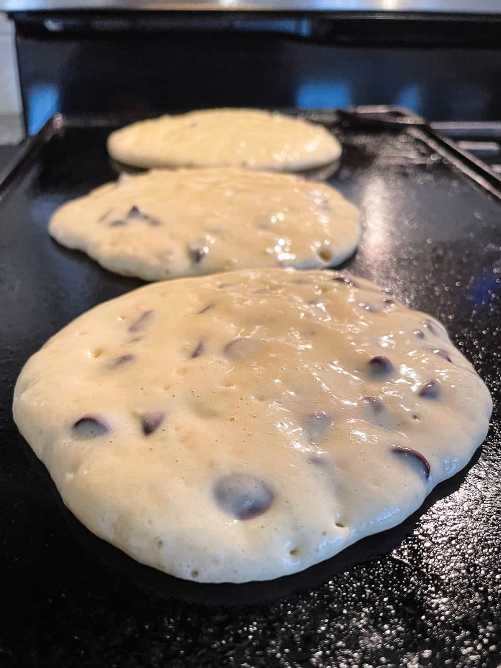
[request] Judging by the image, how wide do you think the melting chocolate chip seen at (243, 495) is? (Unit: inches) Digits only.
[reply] 0.5
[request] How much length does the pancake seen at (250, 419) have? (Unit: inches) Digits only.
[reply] 4.6
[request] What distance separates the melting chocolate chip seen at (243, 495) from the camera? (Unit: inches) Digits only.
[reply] 8.1
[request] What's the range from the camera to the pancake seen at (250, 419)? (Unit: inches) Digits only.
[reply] 8.7
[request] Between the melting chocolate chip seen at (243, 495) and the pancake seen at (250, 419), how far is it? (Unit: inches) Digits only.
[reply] 0.8
